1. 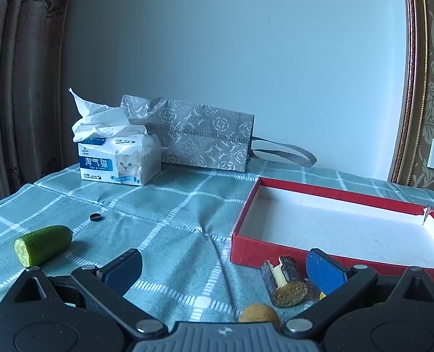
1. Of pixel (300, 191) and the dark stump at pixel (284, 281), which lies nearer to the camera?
dark stump at pixel (284, 281)
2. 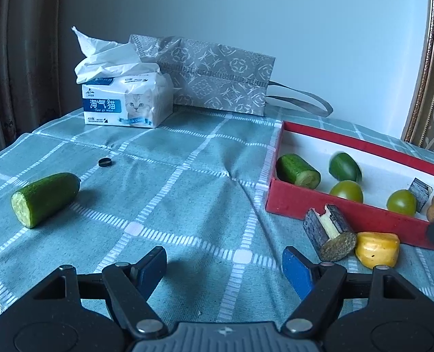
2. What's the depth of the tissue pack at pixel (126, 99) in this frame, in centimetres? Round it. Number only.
35
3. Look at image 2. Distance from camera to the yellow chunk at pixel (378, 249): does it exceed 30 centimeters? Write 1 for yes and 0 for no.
0
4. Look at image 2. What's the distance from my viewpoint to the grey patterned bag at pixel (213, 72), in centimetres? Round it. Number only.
45
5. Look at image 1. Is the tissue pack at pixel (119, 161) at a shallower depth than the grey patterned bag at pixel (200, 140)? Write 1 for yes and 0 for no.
1
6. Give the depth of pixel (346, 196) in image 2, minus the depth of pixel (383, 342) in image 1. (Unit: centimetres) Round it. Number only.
17
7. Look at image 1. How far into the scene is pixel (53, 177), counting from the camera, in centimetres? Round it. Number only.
42
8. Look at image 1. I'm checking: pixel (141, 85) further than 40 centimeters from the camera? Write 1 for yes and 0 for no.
1
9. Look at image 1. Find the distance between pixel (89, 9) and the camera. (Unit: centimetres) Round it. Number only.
78
